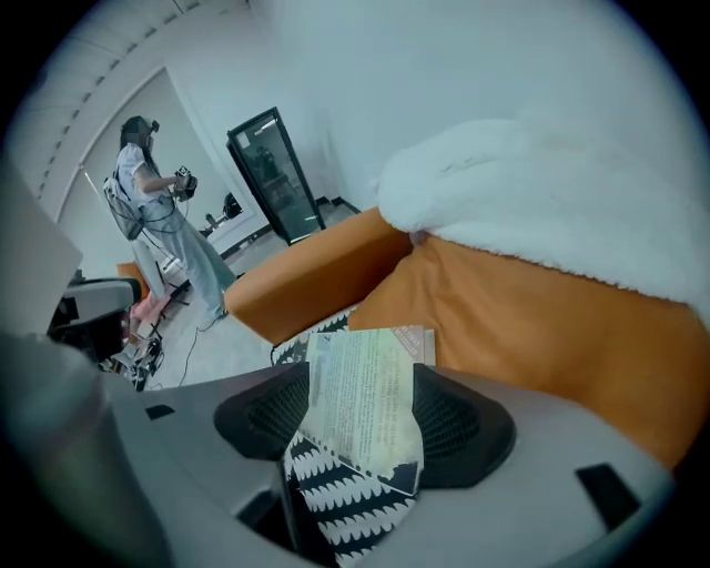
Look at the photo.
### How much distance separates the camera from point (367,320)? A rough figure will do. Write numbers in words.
twelve inches

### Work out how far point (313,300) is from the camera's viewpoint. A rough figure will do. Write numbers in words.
fourteen inches

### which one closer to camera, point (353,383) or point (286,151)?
point (353,383)

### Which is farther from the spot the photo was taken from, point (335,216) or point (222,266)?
point (335,216)

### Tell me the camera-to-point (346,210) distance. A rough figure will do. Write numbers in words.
sixty-six inches

